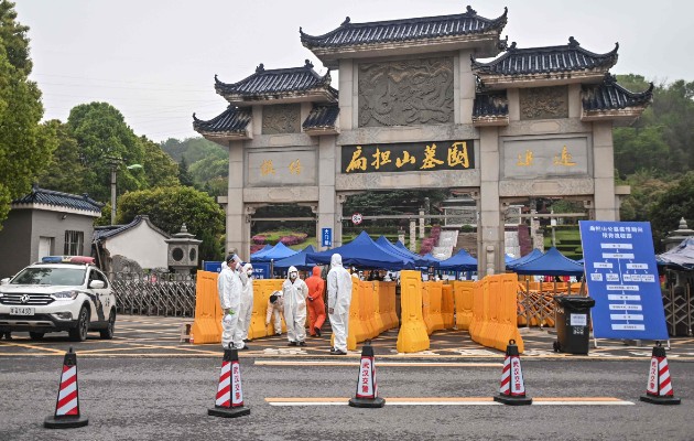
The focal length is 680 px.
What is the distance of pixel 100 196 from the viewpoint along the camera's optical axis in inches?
2505

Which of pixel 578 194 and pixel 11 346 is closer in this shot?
pixel 11 346

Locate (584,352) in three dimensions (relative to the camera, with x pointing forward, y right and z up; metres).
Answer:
(13.76, 4.78, -2.65)

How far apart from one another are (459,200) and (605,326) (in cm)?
5704

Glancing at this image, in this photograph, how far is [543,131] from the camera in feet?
75.2

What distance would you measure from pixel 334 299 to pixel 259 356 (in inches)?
75.9

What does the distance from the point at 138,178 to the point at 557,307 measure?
58087 mm

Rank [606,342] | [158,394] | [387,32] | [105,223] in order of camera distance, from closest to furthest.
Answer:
[158,394] → [606,342] → [387,32] → [105,223]

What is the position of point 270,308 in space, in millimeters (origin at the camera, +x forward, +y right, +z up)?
(17938, -2009, -2298)

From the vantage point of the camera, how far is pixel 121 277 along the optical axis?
29859 mm

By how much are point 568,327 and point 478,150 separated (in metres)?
10.6

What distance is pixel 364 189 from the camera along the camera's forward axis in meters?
24.2

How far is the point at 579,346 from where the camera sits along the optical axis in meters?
13.8

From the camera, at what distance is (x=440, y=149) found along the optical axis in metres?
23.7

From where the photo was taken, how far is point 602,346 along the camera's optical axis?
622 inches

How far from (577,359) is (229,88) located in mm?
17472

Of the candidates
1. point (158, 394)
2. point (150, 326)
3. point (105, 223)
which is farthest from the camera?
point (105, 223)

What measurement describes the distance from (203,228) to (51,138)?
3011 cm

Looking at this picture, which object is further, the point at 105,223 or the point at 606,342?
the point at 105,223

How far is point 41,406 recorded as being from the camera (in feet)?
24.5

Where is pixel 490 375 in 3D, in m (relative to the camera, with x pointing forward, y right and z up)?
(10.44, 2.19, -2.36)

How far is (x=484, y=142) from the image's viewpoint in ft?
76.4

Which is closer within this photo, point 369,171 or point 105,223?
point 369,171
